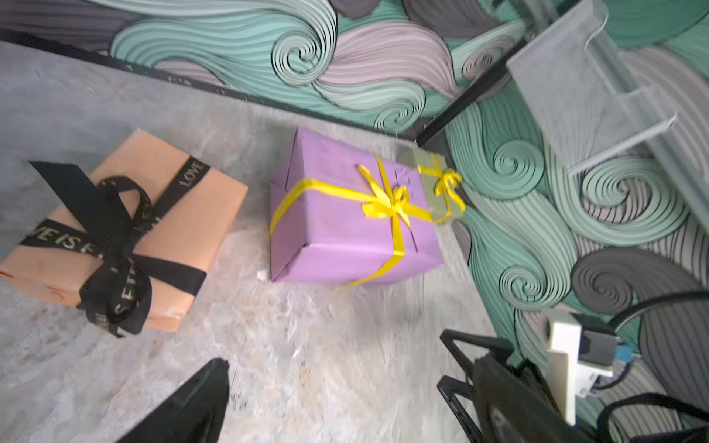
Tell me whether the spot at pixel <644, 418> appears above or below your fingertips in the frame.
below

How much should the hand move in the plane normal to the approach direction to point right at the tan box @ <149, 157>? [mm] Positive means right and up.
(-224, +27)

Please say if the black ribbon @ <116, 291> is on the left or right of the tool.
left

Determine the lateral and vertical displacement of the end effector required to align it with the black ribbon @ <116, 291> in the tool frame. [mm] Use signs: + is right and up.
(-189, -47)

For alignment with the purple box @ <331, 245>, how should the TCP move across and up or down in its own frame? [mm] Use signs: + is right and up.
(-21, -59)

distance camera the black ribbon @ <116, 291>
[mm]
201

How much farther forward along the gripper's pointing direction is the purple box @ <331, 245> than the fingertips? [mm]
184

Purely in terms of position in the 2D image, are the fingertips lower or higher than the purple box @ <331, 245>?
lower

